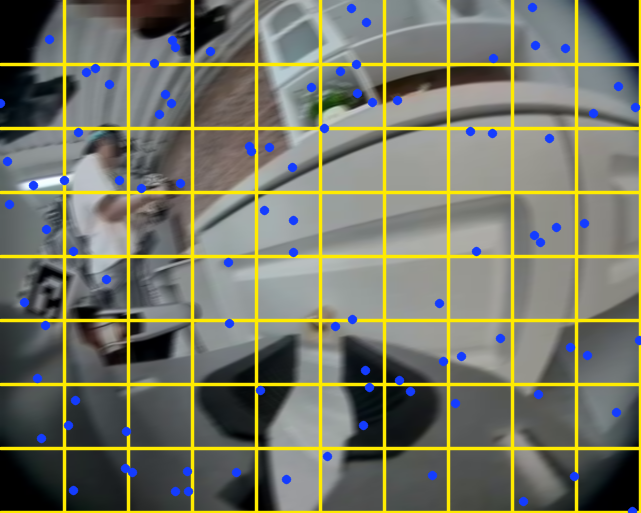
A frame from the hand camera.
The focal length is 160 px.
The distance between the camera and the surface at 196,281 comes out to 65.5 centimetres.
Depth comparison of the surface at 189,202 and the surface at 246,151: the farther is the surface at 189,202.
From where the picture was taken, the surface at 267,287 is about 15.0 centimetres away.
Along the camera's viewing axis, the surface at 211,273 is 19.9 centimetres out.
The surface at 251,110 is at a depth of 83.8 centimetres.
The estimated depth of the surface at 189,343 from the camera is 81.3 centimetres.
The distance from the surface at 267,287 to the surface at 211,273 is 11.0 centimetres.
